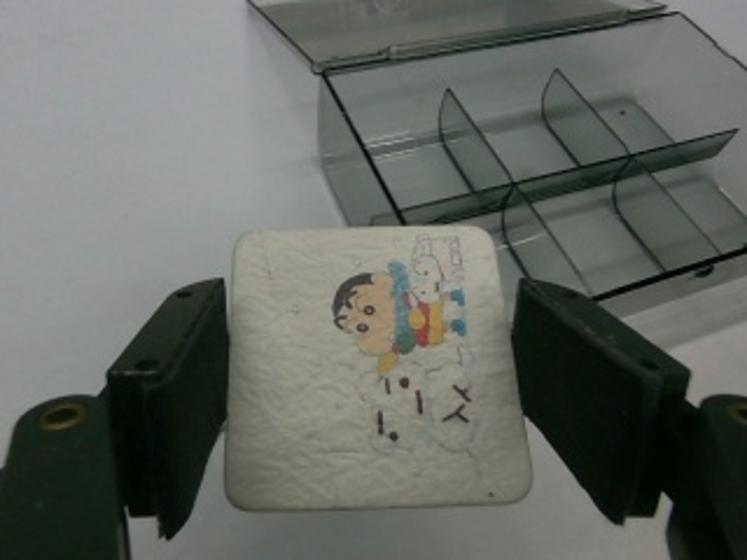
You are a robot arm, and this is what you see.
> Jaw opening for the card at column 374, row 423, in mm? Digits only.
52
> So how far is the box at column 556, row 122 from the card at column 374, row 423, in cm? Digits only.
21.9
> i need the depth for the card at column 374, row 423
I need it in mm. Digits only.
90
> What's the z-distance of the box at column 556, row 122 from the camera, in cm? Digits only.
25.1
